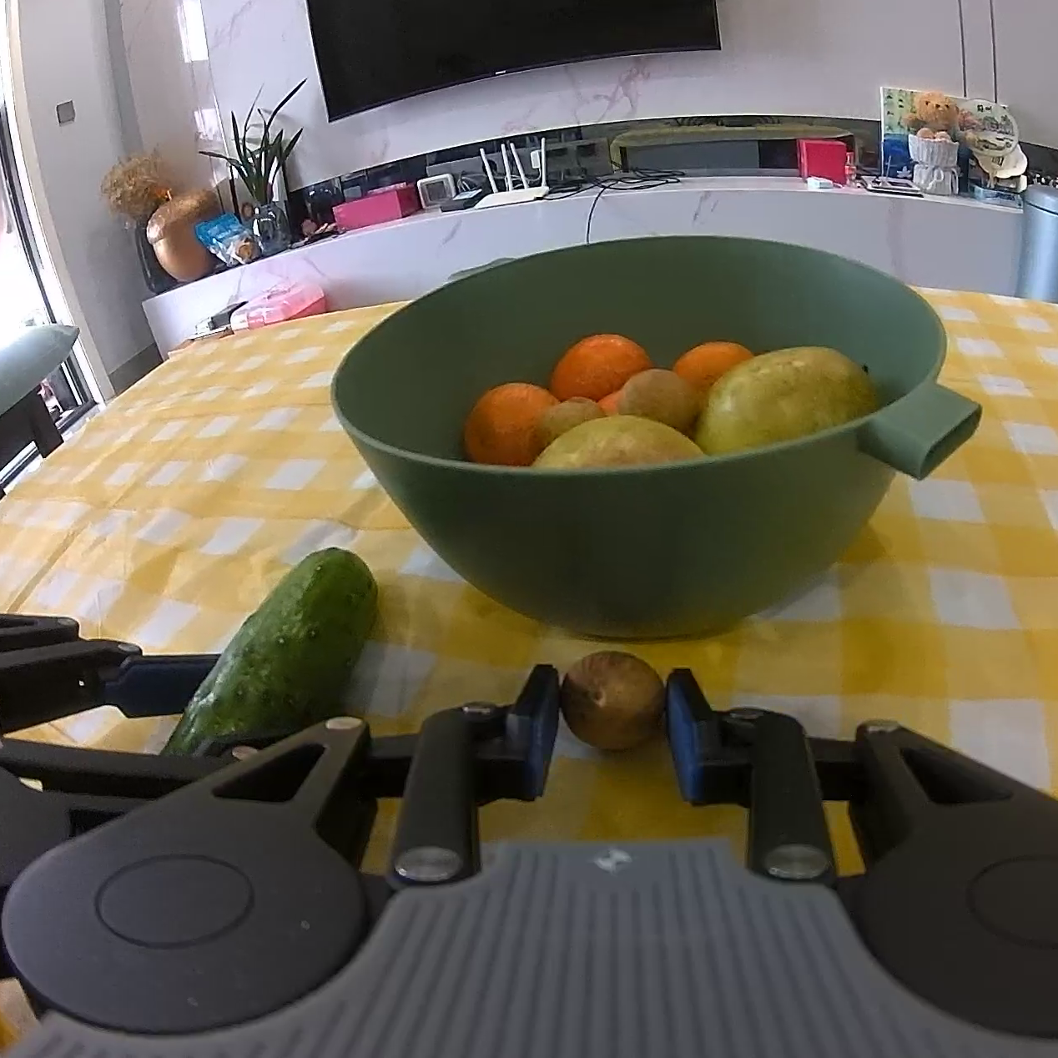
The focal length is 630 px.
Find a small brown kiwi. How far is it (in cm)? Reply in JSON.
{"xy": [613, 700], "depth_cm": 13.1}
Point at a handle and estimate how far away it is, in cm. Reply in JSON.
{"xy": [929, 433], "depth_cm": 11.8}
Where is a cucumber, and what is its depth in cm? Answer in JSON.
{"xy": [290, 650], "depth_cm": 16.1}
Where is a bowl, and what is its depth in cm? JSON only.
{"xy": [624, 558], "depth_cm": 13.8}
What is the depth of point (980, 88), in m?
1.182
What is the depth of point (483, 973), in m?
0.043
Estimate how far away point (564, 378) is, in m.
0.258
